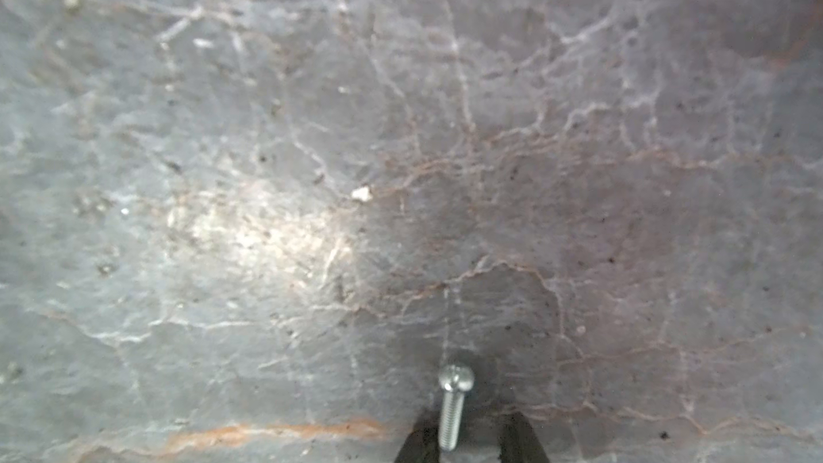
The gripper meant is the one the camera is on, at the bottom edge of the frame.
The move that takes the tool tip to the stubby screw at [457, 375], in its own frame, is 0.3 cm to the left, 2.3 cm up and 0.2 cm forward.
